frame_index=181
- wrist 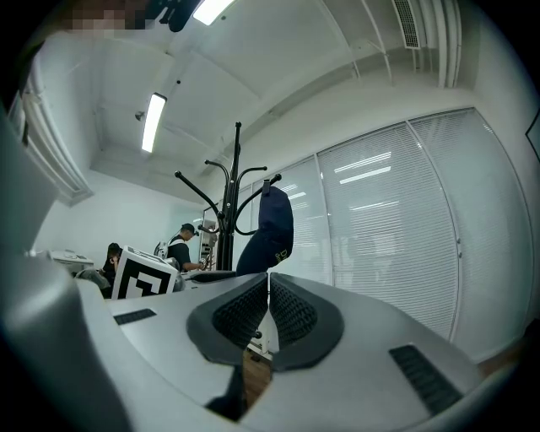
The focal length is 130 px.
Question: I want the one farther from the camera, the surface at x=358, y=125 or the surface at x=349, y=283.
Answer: the surface at x=358, y=125

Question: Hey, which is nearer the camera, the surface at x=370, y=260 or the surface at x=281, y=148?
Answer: the surface at x=370, y=260

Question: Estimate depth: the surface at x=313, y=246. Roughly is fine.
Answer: 1179 mm

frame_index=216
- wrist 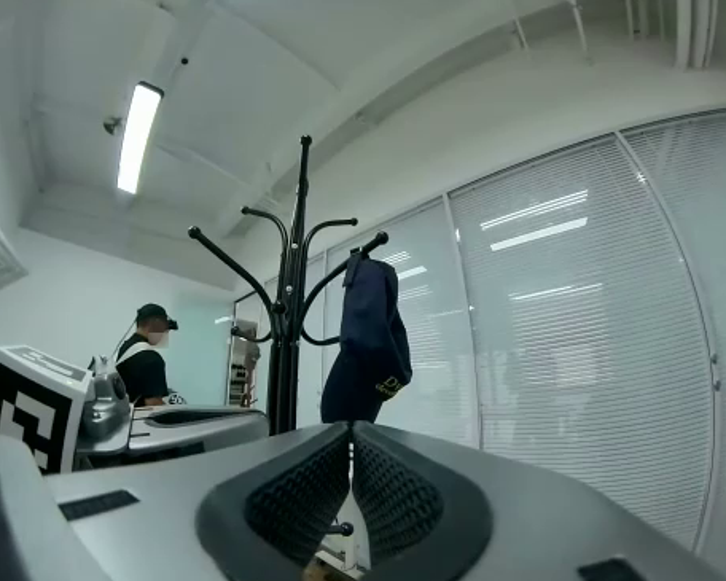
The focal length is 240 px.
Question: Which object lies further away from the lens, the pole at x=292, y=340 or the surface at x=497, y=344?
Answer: the surface at x=497, y=344

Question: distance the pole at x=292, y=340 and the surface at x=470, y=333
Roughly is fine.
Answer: 994 mm

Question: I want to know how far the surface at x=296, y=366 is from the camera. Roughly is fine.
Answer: 384 mm

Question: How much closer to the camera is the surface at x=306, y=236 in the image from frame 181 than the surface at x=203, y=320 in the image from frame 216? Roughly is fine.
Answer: 1549 mm

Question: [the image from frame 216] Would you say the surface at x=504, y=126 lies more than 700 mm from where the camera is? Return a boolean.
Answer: true

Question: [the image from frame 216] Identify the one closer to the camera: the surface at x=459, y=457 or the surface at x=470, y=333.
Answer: the surface at x=459, y=457

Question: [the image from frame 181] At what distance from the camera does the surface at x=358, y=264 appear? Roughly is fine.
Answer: 900 mm

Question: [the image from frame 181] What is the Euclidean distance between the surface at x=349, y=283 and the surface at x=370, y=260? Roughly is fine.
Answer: 267 mm

